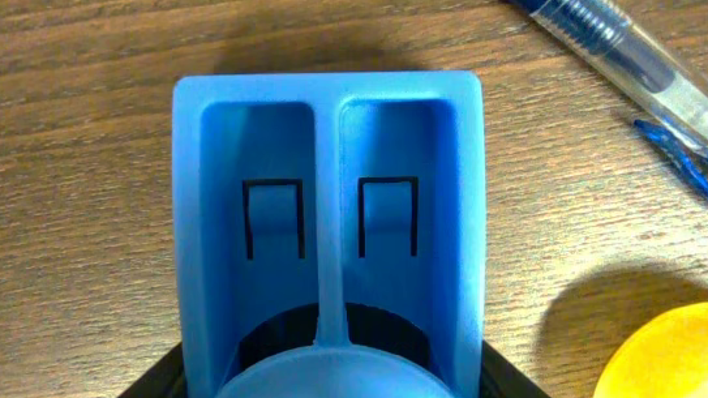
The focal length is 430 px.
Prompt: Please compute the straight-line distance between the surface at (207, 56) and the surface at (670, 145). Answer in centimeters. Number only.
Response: 9.9

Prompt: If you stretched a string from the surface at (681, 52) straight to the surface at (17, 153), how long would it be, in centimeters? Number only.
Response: 14.4

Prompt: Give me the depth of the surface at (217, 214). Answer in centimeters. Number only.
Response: 7.5

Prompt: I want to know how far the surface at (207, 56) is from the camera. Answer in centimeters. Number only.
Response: 8.7

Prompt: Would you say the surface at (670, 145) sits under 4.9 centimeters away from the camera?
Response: No

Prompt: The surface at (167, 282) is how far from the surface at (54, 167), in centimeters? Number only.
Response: 3.5

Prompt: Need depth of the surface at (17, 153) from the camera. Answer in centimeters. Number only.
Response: 8.9

